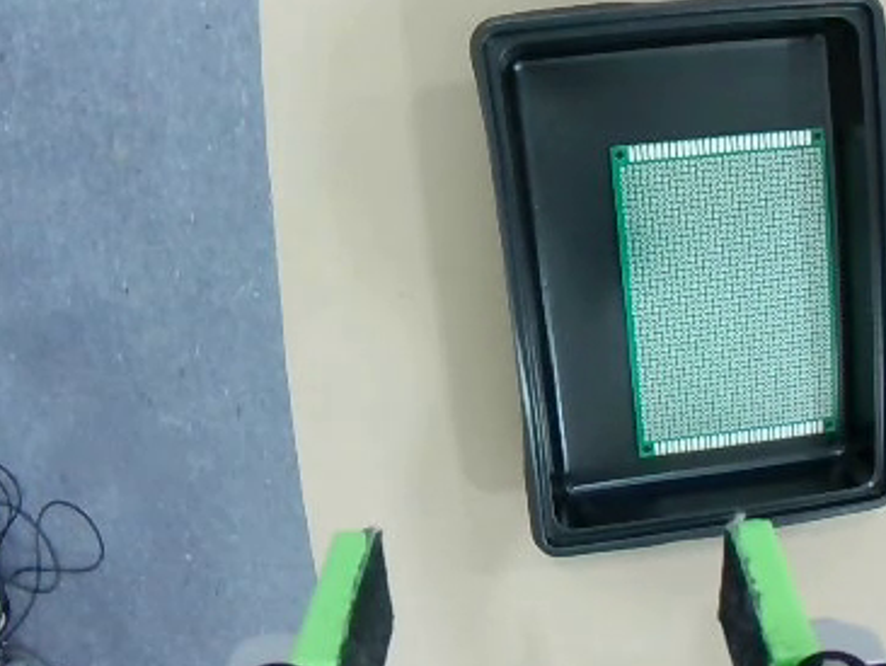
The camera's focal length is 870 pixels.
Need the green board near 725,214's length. around 4.7 inches
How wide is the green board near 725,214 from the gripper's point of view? around 3.2 inches
